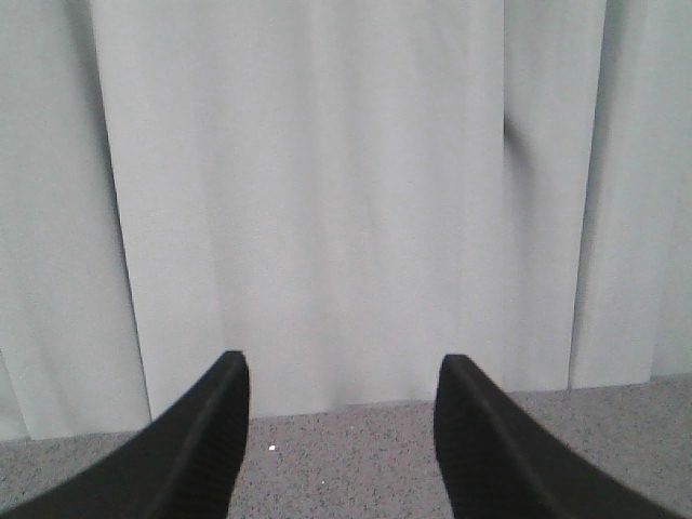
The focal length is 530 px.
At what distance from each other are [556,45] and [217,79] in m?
0.271

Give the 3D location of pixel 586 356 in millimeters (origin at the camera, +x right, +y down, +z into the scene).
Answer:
(250, 124, 561)

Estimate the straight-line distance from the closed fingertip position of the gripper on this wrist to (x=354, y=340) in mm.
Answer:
435

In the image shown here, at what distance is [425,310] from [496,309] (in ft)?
0.251

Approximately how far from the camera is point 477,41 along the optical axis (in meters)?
0.422

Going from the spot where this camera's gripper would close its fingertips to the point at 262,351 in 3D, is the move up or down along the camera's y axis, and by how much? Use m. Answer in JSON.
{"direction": "down", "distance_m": 0.078}

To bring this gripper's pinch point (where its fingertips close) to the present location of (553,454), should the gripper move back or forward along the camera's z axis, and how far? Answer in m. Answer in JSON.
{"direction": "back", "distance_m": 0.039}

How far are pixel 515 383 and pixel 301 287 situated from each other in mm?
258

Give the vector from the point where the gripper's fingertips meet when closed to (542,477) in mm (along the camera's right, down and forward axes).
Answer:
(26, -1, -45)

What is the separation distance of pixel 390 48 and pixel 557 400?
39.6 cm

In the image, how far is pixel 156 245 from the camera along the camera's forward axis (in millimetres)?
453

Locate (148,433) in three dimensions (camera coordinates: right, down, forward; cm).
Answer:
(-2.9, 2.9, 7.9)

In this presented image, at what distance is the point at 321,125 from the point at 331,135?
0.039ft

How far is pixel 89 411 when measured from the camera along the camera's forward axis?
1.725 ft

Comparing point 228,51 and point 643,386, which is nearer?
point 228,51

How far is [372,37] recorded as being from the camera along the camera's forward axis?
42.3 cm

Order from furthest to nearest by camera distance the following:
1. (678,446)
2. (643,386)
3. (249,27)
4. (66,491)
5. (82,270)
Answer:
(643,386) → (678,446) → (82,270) → (249,27) → (66,491)

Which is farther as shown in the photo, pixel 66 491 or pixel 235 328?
pixel 235 328

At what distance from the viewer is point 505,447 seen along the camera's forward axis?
0.078m

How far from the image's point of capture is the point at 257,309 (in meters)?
0.500

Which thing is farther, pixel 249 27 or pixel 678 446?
pixel 678 446

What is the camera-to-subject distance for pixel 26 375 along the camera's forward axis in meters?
0.500

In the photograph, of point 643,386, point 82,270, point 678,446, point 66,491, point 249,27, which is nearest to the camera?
point 66,491

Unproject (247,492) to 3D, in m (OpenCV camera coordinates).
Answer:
(-0.087, 0.222, 0.468)

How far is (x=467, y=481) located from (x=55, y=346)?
49.6 centimetres

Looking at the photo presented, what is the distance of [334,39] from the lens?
430 millimetres

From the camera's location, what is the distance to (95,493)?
0.063 meters
